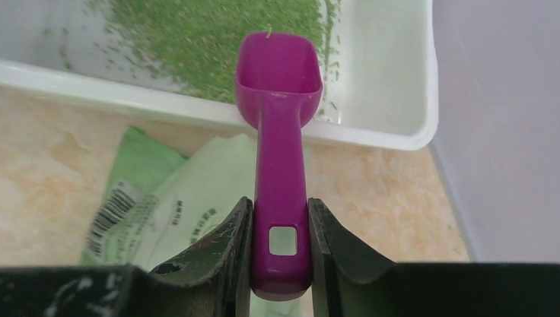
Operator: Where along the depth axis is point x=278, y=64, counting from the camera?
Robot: The z-distance from the camera to point x=278, y=64 is 24.3 cm.
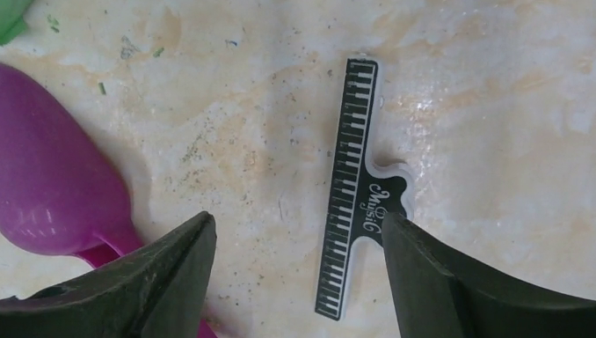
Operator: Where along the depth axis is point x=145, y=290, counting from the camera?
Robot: The z-distance from the camera to point x=145, y=290 is 8.5 cm.
